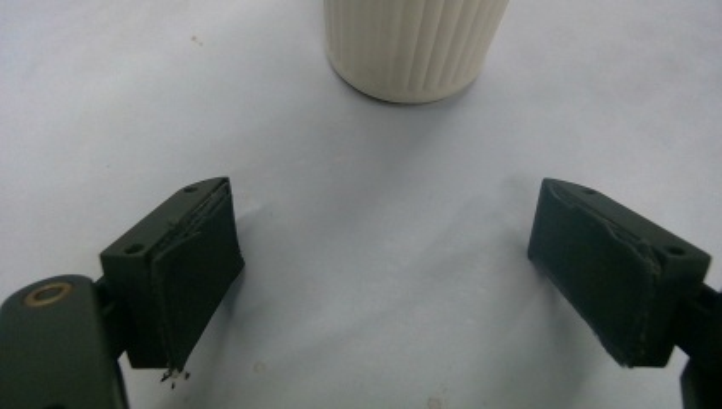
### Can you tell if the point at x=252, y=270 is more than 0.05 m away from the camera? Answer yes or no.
yes

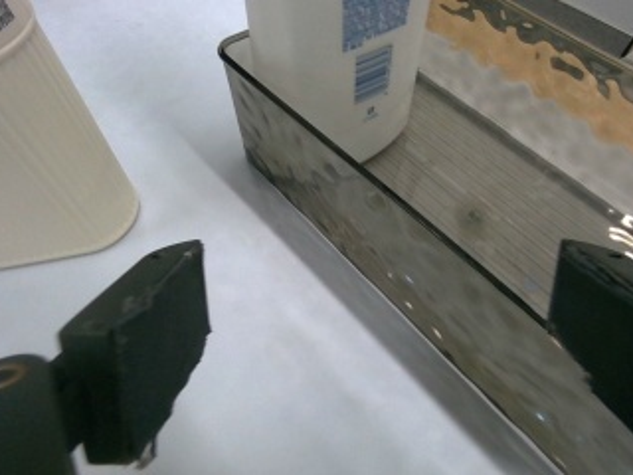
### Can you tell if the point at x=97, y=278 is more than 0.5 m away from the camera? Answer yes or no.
no

